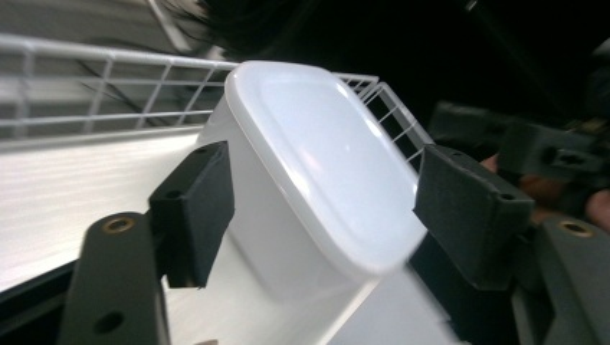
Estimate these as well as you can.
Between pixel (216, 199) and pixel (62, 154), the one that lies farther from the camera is pixel (62, 154).
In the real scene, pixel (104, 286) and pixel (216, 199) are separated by 1.8 in, point to point.
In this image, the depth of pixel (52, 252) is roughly 10.9 in.
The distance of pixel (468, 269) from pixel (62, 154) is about 15.4 in.
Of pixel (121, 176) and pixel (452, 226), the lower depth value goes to pixel (452, 226).
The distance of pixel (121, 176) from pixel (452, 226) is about 14.3 in.
